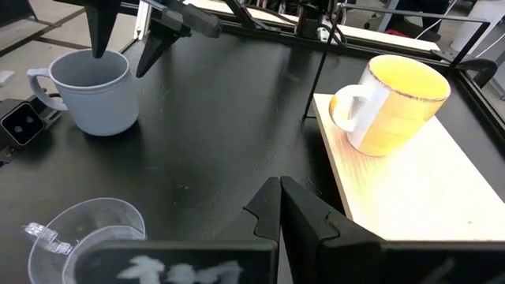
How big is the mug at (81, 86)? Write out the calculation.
Physical size ~ 10.8 cm
Endpoints: (74, 51), (92, 134)
Size in the image = sqrt((92 - 74)**2 + (134 - 51)**2) = 85 px
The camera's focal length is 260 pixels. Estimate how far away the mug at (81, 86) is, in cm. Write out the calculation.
Distance from the camera = focal length * physical size / size in the image = 260 * 10.8 / 85 = 33.0 cm
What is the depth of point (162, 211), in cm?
29.3
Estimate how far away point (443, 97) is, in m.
0.25
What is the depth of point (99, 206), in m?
0.21
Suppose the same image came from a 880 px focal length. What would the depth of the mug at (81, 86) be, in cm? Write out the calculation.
Distance from the camera = focal length * physical size / size in the image = 880 * 10.8 / 85 = 111.8 cm
